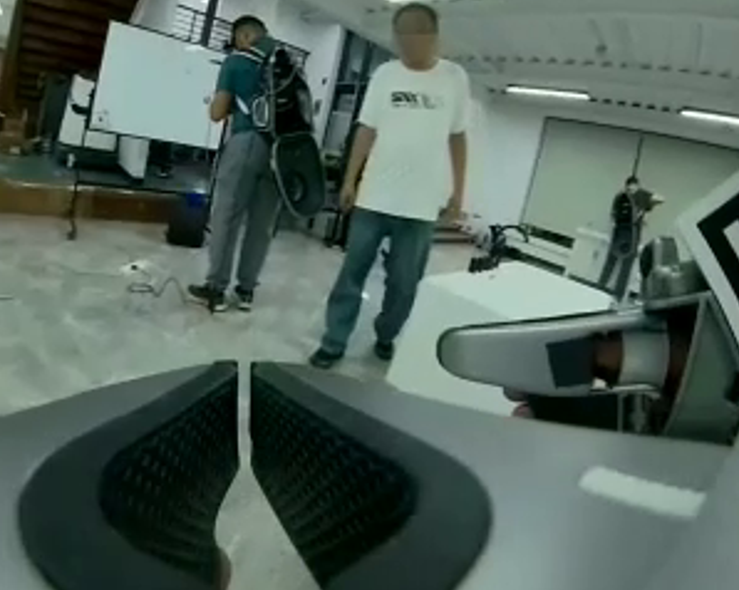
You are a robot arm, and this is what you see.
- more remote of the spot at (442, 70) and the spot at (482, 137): spot at (482, 137)
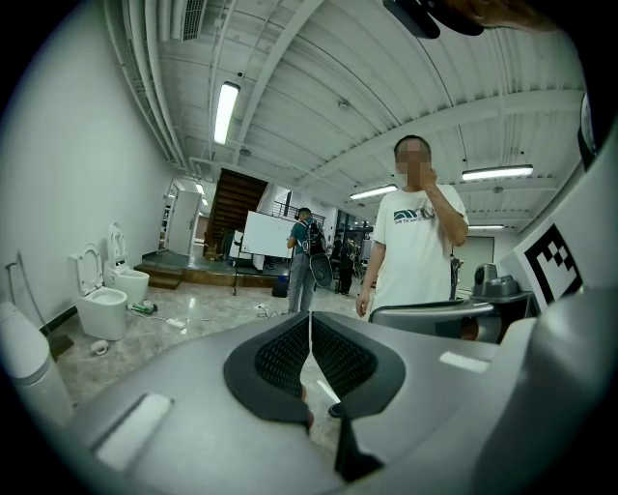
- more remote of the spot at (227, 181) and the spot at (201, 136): spot at (227, 181)
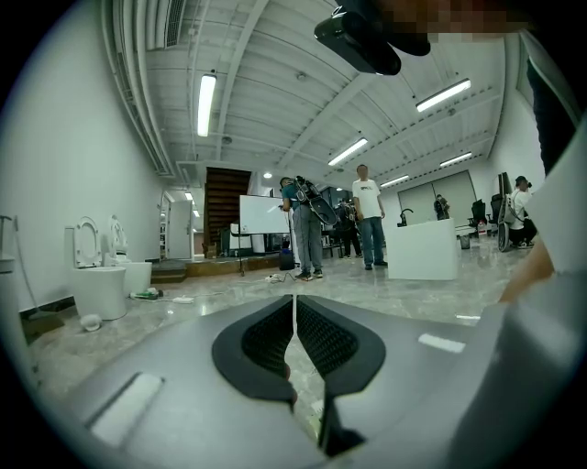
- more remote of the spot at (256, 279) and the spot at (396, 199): spot at (396, 199)
